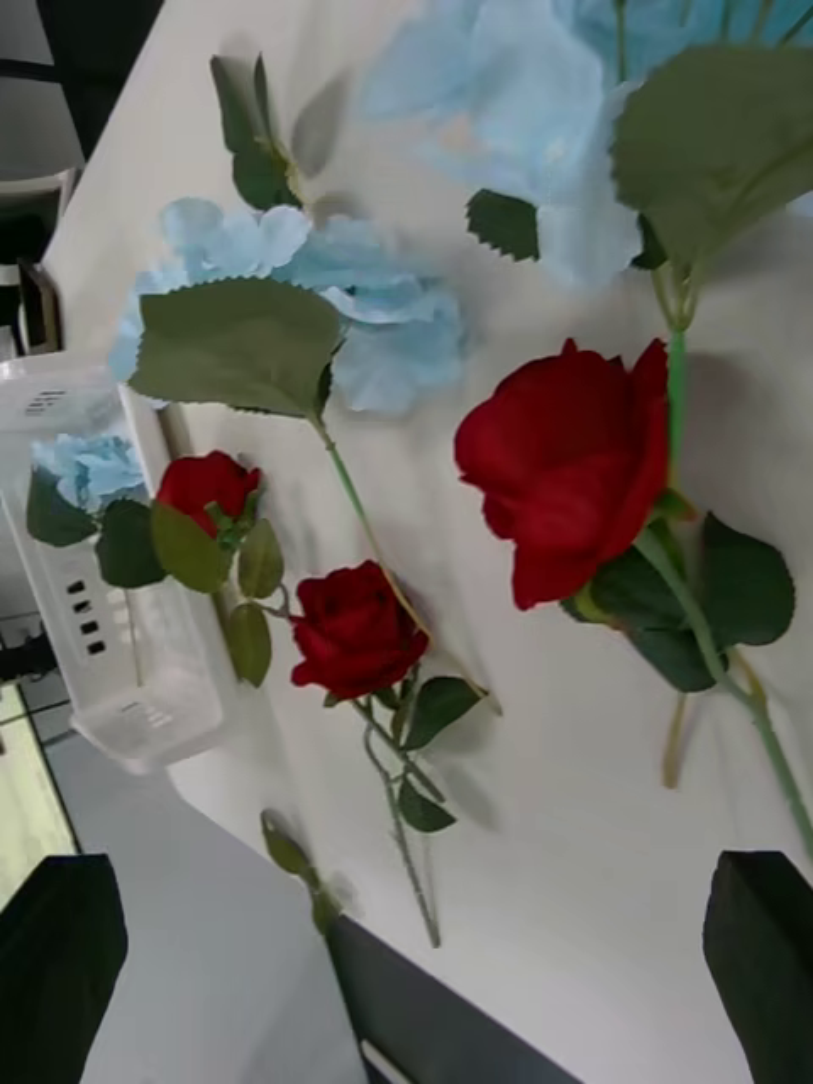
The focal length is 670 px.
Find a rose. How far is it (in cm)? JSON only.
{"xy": [575, 461], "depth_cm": 19.7}
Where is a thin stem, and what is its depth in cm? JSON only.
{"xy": [757, 708], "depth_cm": 24.1}
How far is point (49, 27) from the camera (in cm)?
232.8
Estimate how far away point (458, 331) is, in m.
0.300
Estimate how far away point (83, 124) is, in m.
2.325
